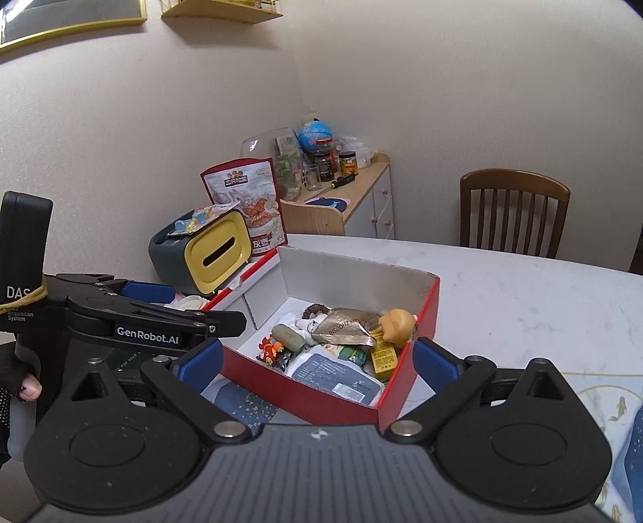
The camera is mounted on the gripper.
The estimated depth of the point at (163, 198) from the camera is 60 cm.
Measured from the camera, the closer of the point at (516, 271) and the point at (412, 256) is the point at (516, 271).
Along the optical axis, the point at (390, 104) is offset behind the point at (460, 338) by 59 cm.
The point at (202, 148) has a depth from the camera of 68 cm.
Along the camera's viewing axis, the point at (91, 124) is 41 cm out.
